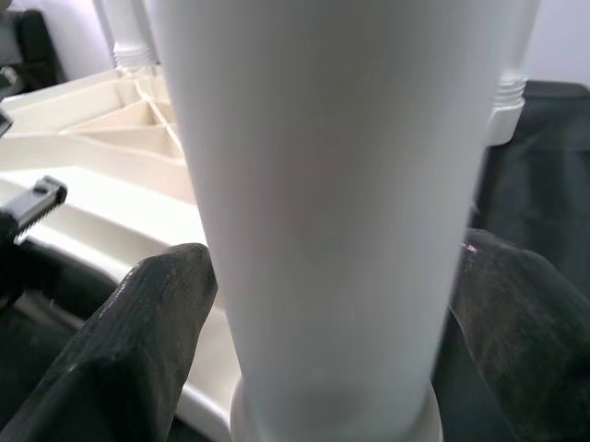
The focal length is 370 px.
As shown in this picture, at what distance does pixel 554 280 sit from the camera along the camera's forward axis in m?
0.067

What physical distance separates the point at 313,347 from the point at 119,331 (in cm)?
3.1

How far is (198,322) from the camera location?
0.076 m

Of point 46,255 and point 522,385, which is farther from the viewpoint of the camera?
point 46,255

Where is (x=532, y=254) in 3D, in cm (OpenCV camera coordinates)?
(4.7, 0.8, 7.3)

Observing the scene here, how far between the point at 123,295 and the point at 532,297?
0.073 meters

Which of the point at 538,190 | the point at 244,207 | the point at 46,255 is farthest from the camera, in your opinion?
the point at 538,190

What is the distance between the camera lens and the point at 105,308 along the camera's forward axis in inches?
2.55

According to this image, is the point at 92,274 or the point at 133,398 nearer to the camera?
the point at 133,398

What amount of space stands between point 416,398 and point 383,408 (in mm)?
10

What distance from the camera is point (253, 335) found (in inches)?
2.53

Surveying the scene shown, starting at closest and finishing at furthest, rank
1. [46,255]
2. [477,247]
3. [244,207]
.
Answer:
[244,207]
[477,247]
[46,255]

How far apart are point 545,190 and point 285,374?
340 millimetres

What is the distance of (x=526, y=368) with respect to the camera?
6.2 centimetres

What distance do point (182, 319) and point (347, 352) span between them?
0.031 metres

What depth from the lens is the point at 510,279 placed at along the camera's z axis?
0.228ft

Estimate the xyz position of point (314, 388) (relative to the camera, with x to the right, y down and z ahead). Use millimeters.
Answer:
(4, 30, 65)

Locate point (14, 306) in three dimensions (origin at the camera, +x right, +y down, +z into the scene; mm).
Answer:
(-114, 37, 150)

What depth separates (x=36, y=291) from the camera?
0.494ft

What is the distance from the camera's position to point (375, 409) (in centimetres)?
6.9

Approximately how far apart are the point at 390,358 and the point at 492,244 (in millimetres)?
36

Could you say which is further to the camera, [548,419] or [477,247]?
[477,247]

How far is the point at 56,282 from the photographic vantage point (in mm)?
148
